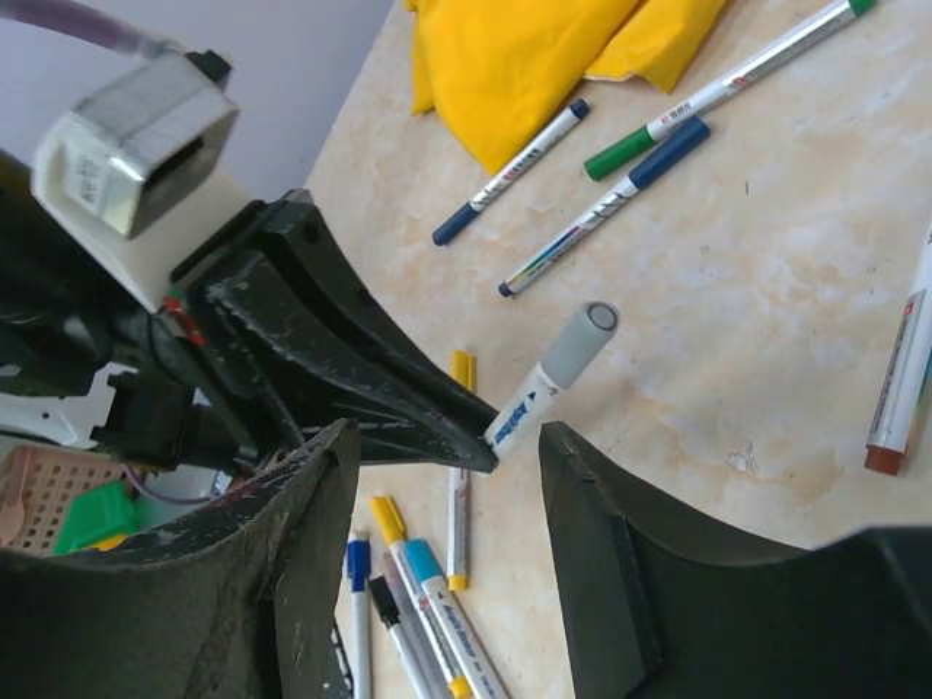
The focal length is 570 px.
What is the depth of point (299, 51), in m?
0.703
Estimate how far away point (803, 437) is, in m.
0.204
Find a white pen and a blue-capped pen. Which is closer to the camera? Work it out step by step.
White pen: pixel (481, 673), depth ≈ 27.4 cm
Blue-capped pen: pixel (564, 123), depth ≈ 34.7 cm
Depths: 27.4 < 34.7
Closer: white pen
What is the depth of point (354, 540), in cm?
38.7
